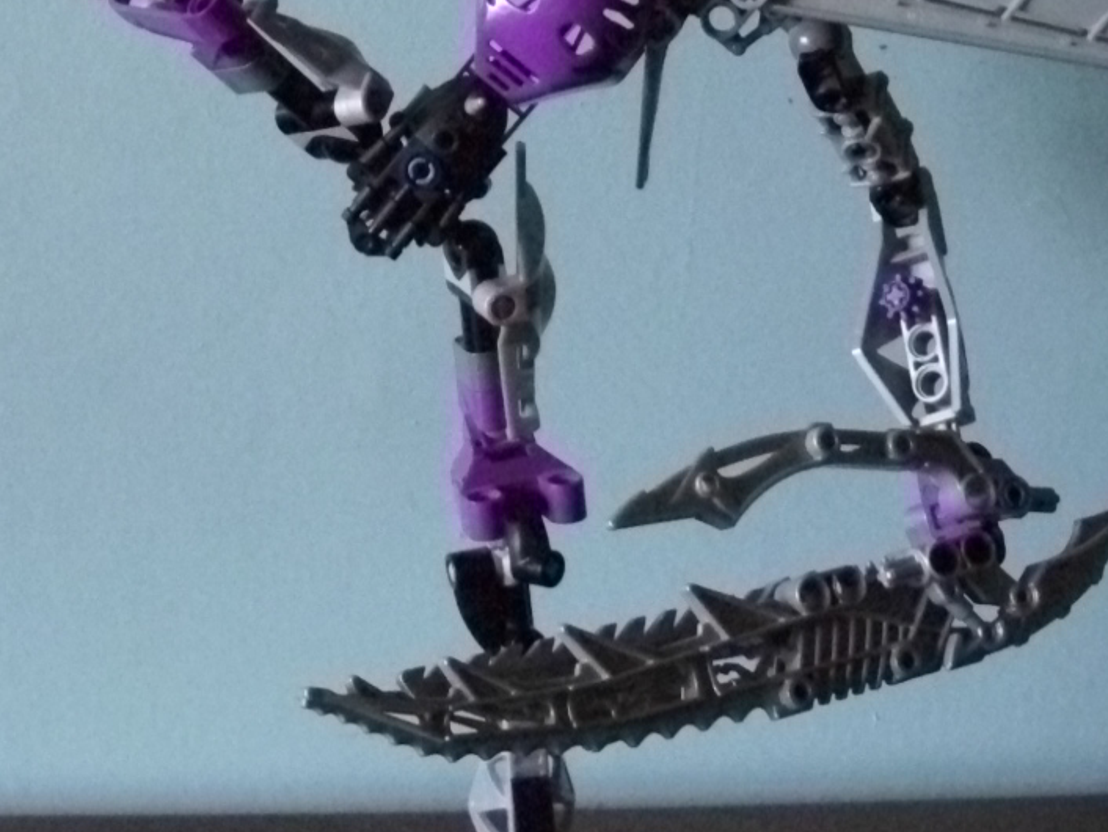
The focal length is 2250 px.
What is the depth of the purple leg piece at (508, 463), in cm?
40.5
